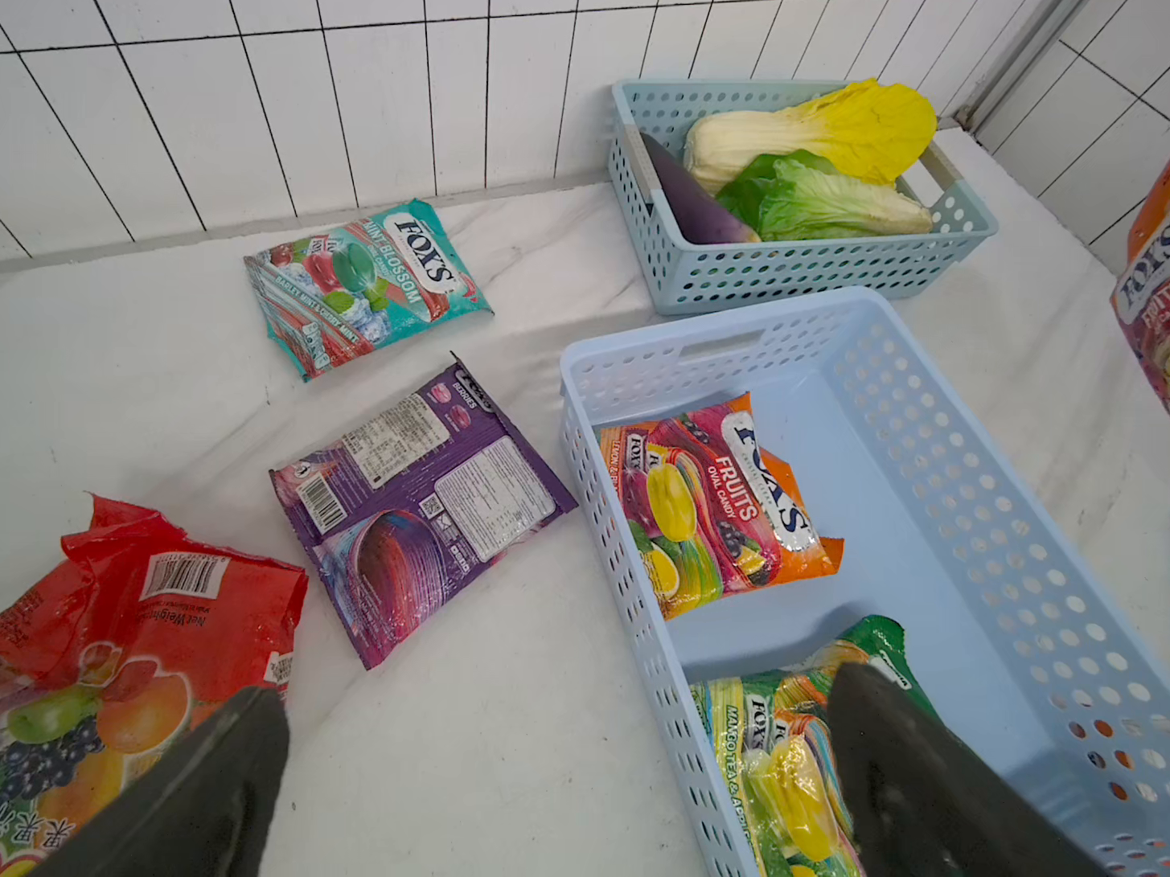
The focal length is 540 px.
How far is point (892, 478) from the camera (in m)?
0.40
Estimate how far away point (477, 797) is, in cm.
28.8
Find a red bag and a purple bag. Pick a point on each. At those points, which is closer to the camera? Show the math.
Red bag: at (158, 624), depth ≈ 26.6 cm
Purple bag: at (410, 503), depth ≈ 33.7 cm
Compare the depths: 26.6 < 33.7
Answer: red bag
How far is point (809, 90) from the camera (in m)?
0.53
